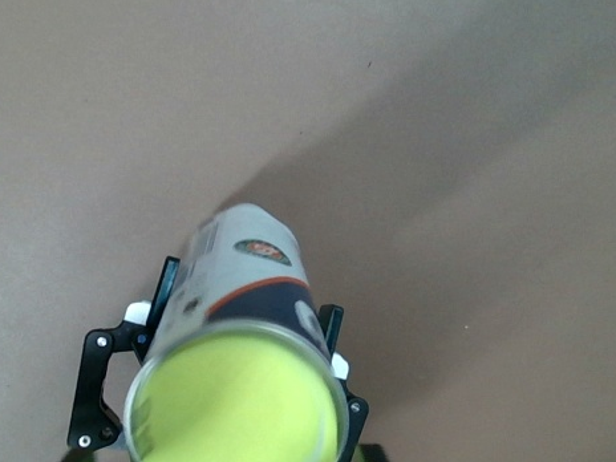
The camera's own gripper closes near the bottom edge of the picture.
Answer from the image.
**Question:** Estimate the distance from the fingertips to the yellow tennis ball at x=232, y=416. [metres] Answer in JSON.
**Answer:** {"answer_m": 0.028}

